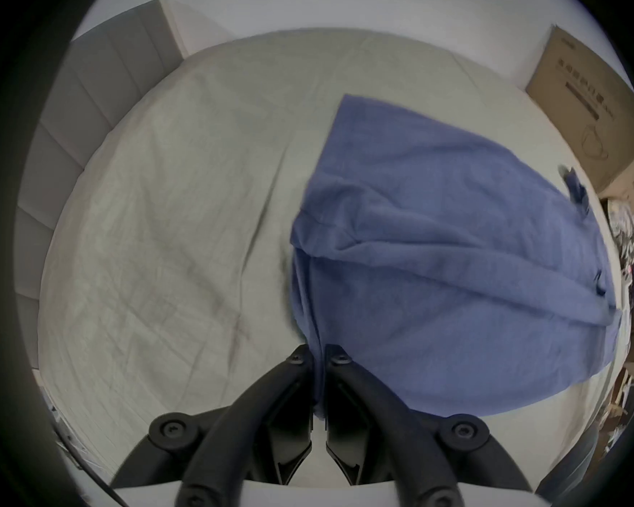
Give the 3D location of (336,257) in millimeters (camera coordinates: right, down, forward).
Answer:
(13, 2, 137)

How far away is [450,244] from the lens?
0.448 feet

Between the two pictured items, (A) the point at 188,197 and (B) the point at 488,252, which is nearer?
(B) the point at 488,252

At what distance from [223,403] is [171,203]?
176 mm

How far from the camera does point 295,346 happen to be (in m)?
0.120

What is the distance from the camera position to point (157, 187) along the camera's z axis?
0.170 m

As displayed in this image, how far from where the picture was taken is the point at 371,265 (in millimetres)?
137

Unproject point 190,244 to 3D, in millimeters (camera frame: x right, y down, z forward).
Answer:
(-101, -7, 144)

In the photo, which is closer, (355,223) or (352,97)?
(355,223)

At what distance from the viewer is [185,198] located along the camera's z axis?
16.0cm

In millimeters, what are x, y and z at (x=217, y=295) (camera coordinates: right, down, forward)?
(-70, 29, 131)

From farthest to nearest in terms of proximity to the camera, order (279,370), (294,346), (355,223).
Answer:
(355,223) > (294,346) > (279,370)

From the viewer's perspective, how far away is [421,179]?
0.154m

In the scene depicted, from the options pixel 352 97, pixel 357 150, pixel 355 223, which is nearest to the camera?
pixel 355 223

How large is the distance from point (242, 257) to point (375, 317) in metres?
0.101

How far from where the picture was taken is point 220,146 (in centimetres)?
18.0

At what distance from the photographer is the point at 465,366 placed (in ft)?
0.373

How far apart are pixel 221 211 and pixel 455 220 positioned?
191mm

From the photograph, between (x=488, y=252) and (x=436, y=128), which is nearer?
(x=488, y=252)

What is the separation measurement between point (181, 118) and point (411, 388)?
0.410 m

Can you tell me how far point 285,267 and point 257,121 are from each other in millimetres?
171

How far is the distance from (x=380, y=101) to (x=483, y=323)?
0.257 meters

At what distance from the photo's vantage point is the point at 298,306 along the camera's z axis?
5.03 inches
